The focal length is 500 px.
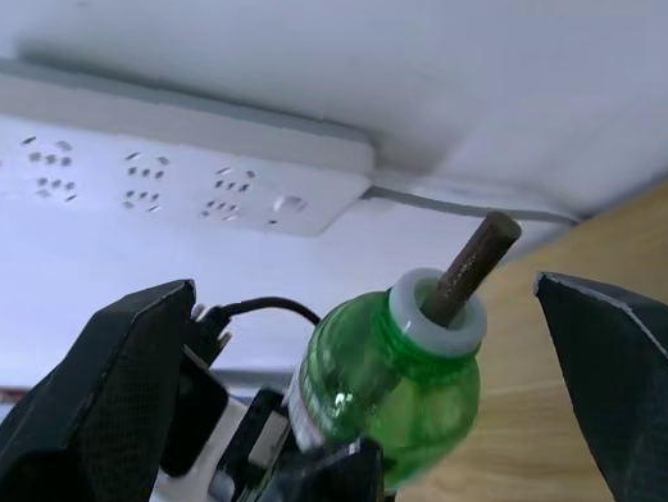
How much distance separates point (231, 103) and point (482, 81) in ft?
0.392

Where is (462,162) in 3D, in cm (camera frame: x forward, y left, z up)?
(30.0, -7.7, 5.3)

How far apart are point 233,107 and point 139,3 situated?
0.207ft

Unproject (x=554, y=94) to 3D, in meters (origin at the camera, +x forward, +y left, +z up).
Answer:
(0.244, -0.108, 0.077)

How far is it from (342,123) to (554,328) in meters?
0.182

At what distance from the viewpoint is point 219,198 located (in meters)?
0.264

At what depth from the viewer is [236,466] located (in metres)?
0.220

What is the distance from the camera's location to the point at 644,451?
0.235 feet

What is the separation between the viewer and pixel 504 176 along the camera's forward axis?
1.042 feet

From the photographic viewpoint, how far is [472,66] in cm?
22.3

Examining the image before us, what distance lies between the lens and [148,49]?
203 millimetres

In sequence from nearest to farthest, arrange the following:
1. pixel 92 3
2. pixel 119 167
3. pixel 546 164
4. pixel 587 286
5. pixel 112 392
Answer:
pixel 112 392, pixel 587 286, pixel 92 3, pixel 119 167, pixel 546 164

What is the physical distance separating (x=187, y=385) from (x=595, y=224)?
28.1 cm

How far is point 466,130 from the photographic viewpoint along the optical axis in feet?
0.886

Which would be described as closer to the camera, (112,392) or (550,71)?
(112,392)

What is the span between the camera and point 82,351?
6.8 cm

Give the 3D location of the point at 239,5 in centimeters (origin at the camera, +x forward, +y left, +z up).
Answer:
(18.3, 3.6, 9.2)

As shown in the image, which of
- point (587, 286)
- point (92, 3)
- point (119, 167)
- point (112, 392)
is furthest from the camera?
point (119, 167)

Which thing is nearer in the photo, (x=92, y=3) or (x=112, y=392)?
(x=112, y=392)

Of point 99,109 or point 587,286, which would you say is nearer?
point 587,286

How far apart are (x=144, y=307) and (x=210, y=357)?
16.9 centimetres

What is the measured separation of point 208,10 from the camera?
18.5cm

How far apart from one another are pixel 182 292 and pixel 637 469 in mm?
81
